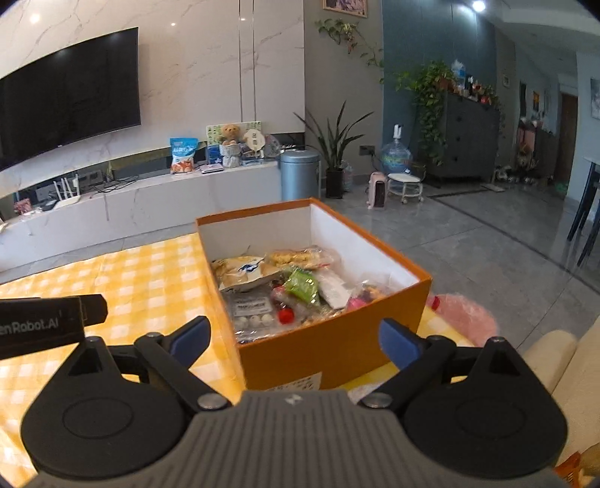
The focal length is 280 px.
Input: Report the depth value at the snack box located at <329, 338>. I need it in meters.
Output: I'd say 0.23 m.
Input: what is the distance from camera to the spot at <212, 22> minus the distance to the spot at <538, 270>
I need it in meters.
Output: by 0.20 m
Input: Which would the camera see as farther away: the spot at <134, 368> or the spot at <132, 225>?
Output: It would be the spot at <132, 225>.
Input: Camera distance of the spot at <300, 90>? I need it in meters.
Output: Approximately 1.81 m.
